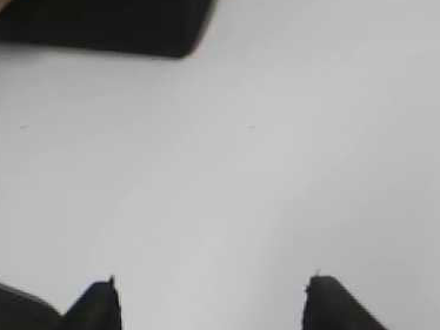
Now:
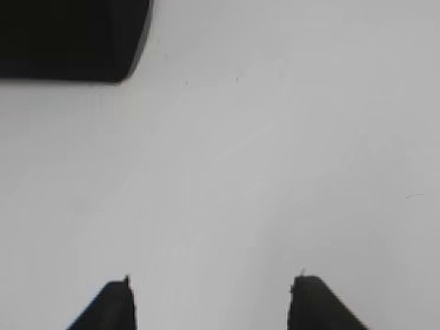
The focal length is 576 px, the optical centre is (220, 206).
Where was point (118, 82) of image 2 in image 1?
[179, 59]
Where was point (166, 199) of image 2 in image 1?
[220, 180]
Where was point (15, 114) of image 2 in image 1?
[77, 84]
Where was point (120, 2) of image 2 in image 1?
out of view
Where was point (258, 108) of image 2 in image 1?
[320, 95]
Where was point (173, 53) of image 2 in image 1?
[237, 32]
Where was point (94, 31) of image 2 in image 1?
[162, 5]
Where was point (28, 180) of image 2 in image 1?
[86, 151]
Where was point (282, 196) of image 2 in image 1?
[339, 187]
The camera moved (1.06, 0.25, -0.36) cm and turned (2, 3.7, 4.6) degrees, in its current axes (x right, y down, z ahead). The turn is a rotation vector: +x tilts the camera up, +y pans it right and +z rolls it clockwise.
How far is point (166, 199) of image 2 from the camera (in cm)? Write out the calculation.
Same point in image 1: (220, 180)
Lens distortion: small
Corrected for the turn = (220, 180) rotated by (-2, -3.7, -4.6) degrees = (182, 202)
Disparity in x = 182 − 166 = 16 px
Pixels from centre = 182 − 220 = -38 px
Depth = (focal length × move right − pixels from centre × move ahead) / disparity = (576 × 1.06 − (-38) × (-0.36)) / 16 = (610.56 − 13.68) / 16 = 596.88 / 16 = 37.3 cm
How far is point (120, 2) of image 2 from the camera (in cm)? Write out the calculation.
Same point in image 1: out of view, so can't triangulate
Estimated depth ≈ 37.0 cm
